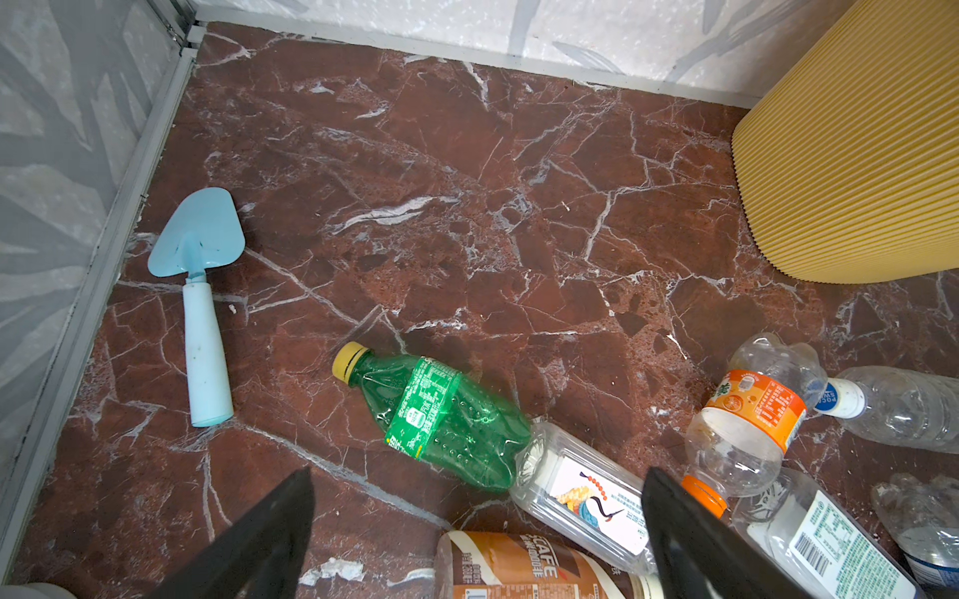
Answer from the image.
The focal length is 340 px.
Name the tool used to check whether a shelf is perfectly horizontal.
A spirit level
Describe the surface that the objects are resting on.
They rest on a dark reddish-brown surface with a white-veined marble pattern.
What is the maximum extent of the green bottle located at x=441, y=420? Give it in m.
0.152 meters
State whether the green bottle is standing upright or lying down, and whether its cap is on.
The green bottle is lying on its side with its cap on.
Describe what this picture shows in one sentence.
A light blue trowel and several plastic bottles lie on a dark reddish-brown marbled surface, with a ribbed yellow object in the corner and dark gripper fingers at the bottom edge.
